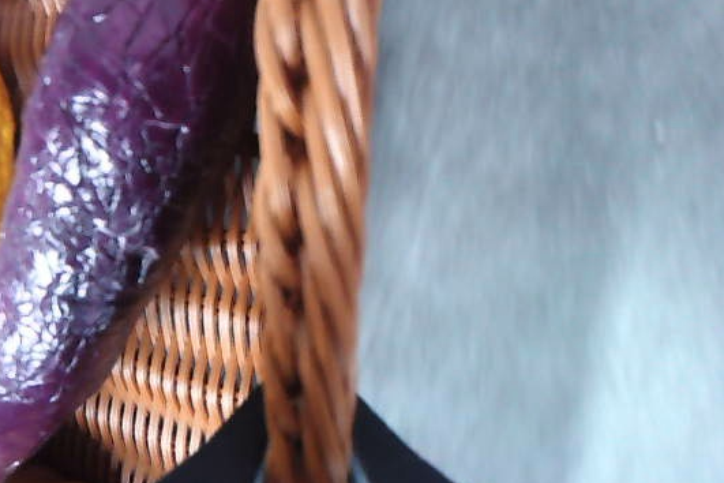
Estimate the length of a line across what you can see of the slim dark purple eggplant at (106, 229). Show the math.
Physical size ≈ 3.7 cm
Endpoints: (9, 195), (174, 253)
Apparent size = √((174 - 9)² + (253 - 195)²) = 175 px
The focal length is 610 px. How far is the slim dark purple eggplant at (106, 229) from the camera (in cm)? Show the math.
Depth = focal length · physical size / apparent size = 610 · 3.7 / 175 = 12.9 cm
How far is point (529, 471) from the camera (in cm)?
18.5
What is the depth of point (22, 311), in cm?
14.0
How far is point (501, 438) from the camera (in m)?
0.186
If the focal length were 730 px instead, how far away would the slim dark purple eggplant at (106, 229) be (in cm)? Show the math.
Depth = focal length · physical size / apparent size = 730 · 3.7 / 175 = 15.4 cm
